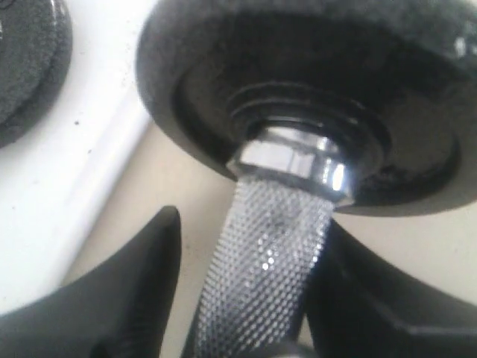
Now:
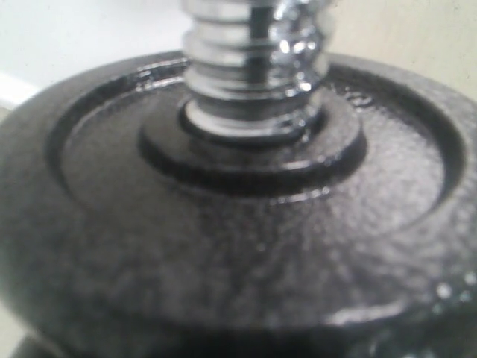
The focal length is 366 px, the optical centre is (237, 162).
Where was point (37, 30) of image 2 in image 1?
out of view
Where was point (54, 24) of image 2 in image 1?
out of view
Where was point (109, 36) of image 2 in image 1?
out of view
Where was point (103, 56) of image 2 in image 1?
out of view
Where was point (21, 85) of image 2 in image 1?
out of view
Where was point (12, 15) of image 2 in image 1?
out of view
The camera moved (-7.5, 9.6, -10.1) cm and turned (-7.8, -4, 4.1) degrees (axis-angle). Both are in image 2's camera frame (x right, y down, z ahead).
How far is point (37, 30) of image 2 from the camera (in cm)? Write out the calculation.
Same point in image 1: out of view, so can't triangulate
Estimated depth ≈ 25.0 cm
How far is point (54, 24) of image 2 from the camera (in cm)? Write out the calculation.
Same point in image 1: out of view, so can't triangulate
Estimated depth ≈ 24.9 cm
